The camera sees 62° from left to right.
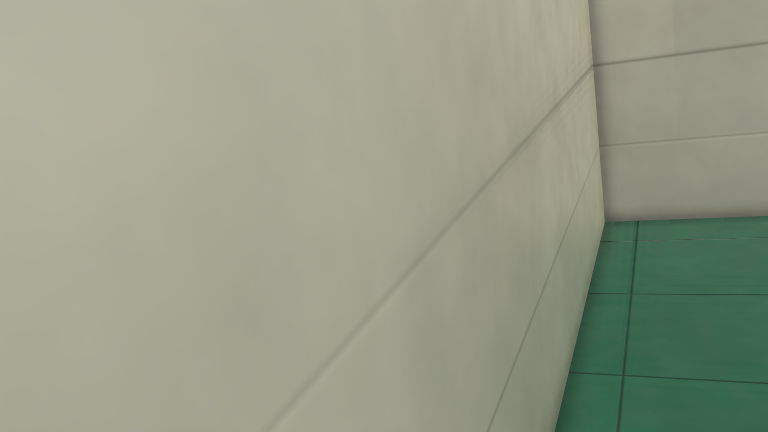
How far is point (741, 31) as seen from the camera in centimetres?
142.1

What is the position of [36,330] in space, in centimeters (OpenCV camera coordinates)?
(-9.4, 3.1, 17.3)

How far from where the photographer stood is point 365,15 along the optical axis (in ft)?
1.226

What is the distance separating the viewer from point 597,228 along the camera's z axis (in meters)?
1.494

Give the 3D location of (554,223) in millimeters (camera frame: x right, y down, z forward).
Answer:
(251, 11, 947)

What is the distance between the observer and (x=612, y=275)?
4.382 ft

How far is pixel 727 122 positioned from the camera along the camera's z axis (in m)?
1.487

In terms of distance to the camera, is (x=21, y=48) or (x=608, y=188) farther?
(x=608, y=188)

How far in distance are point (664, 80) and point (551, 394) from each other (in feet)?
3.138

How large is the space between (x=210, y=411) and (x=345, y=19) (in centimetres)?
21.6

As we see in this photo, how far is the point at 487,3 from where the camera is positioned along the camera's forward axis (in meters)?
0.637

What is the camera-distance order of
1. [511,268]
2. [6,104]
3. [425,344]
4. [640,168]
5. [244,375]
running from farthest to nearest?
[640,168], [511,268], [425,344], [244,375], [6,104]

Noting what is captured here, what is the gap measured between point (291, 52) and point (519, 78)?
20.28 inches

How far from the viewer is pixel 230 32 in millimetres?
256

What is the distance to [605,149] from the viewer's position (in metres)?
1.609

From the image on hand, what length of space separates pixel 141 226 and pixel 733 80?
1.553 metres

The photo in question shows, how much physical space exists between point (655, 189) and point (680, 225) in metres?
0.107

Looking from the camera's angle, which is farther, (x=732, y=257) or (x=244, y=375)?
(x=732, y=257)

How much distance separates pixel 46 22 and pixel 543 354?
75.0cm

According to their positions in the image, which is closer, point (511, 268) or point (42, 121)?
point (42, 121)

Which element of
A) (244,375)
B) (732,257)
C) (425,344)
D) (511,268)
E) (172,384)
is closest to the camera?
(172,384)

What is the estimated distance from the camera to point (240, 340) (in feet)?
0.833

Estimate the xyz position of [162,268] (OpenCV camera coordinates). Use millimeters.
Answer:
(-75, 18, 217)
